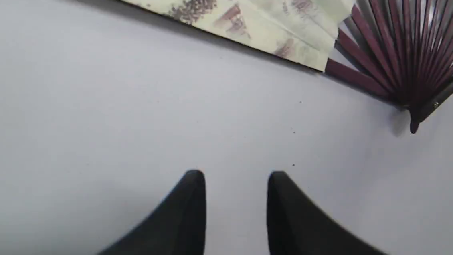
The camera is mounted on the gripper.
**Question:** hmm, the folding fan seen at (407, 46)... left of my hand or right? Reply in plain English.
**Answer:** To grasp the folding fan seen at (407, 46), the jaws have to slide right.

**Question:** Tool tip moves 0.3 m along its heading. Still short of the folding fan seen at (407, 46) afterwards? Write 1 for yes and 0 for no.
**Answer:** 0

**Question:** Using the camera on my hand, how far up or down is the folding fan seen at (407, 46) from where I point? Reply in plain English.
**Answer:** In tool coordinates, the vertical delta from the gripper's pointing axis to the folding fan seen at (407, 46) is 0.020 m up.

